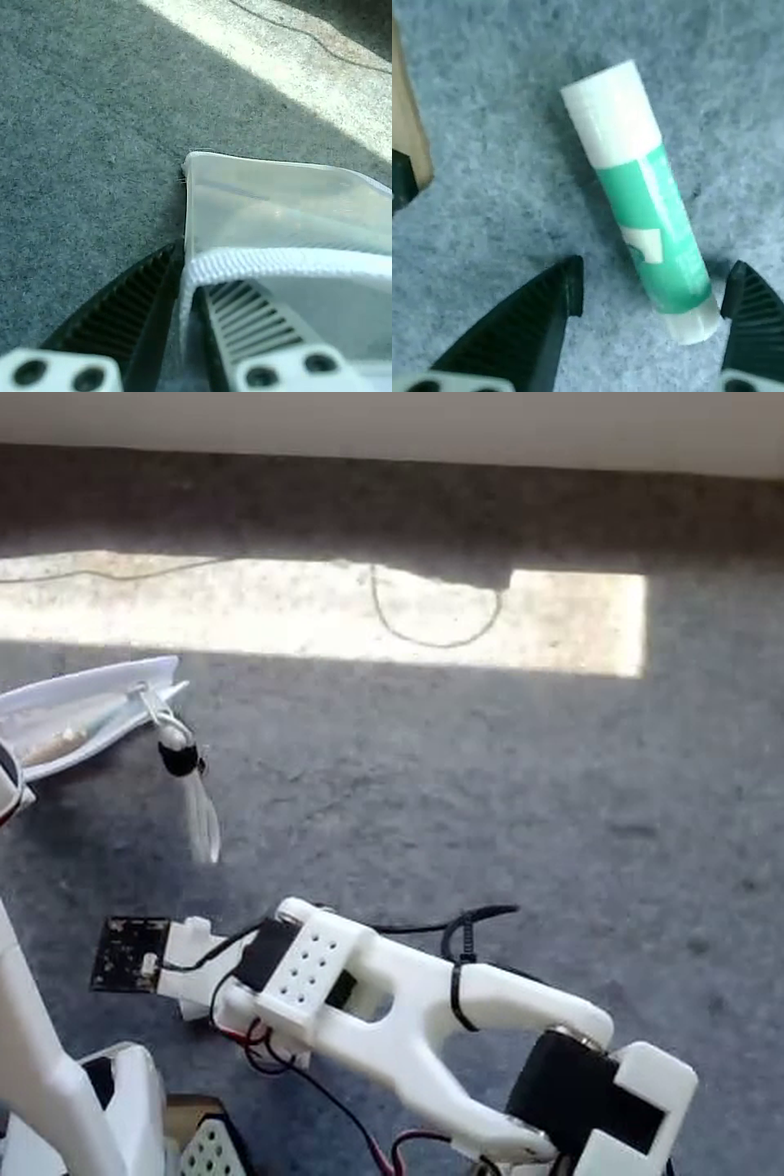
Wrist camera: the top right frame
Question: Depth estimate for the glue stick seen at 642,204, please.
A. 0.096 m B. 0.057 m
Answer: A. 0.096 m

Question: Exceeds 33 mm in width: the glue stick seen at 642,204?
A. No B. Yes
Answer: A. No

